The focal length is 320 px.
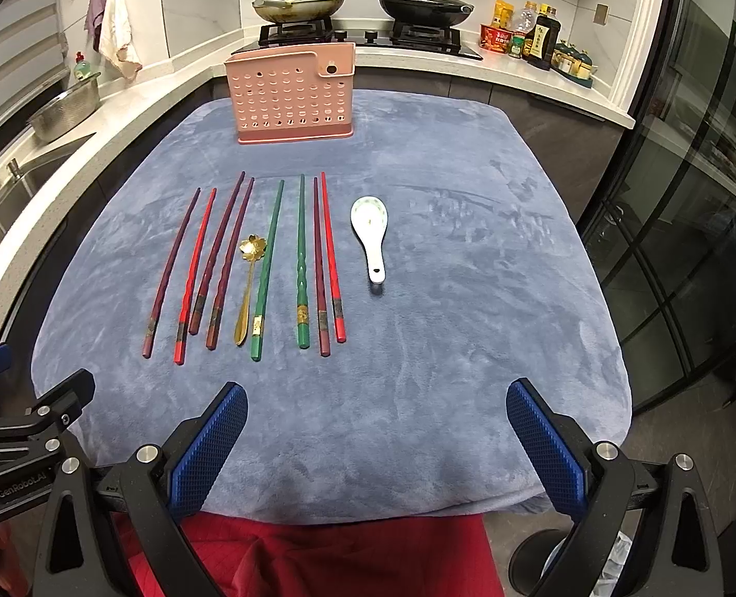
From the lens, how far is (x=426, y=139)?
1.486 feet

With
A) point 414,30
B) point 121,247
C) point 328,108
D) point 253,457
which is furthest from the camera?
point 414,30

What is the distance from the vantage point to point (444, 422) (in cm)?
22.0

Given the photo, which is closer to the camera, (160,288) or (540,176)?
(160,288)

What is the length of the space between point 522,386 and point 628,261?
1151 mm

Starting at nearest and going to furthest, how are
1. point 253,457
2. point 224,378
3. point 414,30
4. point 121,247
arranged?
1. point 253,457
2. point 224,378
3. point 121,247
4. point 414,30

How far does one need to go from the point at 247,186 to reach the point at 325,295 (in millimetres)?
204

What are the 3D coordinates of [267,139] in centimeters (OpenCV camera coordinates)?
(-15.7, -24.6, 43.7)

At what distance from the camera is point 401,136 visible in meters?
0.454

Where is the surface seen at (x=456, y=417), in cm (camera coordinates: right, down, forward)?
(6.5, 8.9, 22.2)

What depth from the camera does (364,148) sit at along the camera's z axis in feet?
1.401

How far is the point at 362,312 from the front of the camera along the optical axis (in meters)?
0.274

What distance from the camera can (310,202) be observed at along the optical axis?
1.168ft

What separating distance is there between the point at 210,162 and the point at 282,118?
127 millimetres

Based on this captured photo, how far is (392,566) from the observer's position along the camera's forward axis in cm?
18.2

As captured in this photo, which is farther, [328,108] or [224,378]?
[328,108]

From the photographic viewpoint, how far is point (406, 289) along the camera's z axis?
0.944ft

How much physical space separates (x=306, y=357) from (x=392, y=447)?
0.096 meters

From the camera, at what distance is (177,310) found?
270 mm

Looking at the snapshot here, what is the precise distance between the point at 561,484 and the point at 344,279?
251mm

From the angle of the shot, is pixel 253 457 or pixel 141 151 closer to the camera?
pixel 253 457

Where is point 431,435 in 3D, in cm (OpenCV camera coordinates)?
(4.5, 9.9, 21.4)

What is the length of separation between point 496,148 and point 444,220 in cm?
23.2
